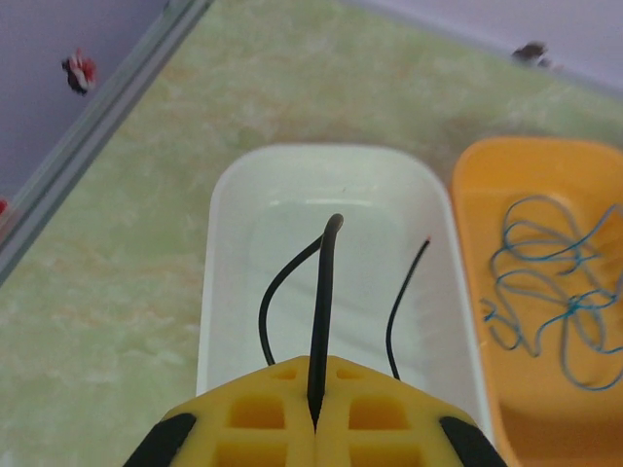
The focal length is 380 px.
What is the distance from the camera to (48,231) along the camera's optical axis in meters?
0.299

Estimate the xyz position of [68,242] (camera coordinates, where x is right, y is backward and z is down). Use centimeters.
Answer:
(-19.0, -29.6, 0.7)

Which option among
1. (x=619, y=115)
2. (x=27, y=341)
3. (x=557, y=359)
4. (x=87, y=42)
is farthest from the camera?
(x=619, y=115)

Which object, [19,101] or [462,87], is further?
[462,87]

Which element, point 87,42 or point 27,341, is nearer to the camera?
point 27,341

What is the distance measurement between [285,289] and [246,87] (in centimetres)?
20.4

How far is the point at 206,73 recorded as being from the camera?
1.222 ft

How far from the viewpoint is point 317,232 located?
1.031 ft

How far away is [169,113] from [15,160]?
143mm

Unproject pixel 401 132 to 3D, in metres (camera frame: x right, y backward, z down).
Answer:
(0.086, -0.366, -0.096)

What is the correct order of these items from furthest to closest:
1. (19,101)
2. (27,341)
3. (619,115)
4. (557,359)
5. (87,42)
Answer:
(619,115) → (87,42) → (19,101) → (557,359) → (27,341)

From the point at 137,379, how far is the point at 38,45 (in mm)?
288

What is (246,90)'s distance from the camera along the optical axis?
1.209ft

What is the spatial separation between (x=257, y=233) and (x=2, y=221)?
23.7 cm

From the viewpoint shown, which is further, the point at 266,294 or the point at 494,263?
the point at 494,263

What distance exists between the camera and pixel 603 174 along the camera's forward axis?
309mm

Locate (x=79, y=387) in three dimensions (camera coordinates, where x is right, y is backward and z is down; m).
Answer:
(-0.159, -0.259, 0.106)

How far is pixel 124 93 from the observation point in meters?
0.380

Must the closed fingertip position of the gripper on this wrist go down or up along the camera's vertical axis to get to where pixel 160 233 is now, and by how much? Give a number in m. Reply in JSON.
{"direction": "up", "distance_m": 0.029}

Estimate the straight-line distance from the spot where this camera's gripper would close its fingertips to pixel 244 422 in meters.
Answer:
0.027

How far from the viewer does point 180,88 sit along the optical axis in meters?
0.363

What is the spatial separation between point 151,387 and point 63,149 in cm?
24.8

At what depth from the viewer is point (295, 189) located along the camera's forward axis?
309mm

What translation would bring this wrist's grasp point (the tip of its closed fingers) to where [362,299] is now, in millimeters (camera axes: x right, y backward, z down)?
(39, -202, 22)

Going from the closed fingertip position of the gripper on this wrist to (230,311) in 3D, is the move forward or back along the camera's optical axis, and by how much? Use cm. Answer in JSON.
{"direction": "forward", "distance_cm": 16.9}

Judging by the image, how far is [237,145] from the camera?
1.128ft

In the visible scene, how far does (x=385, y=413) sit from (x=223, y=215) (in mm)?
202
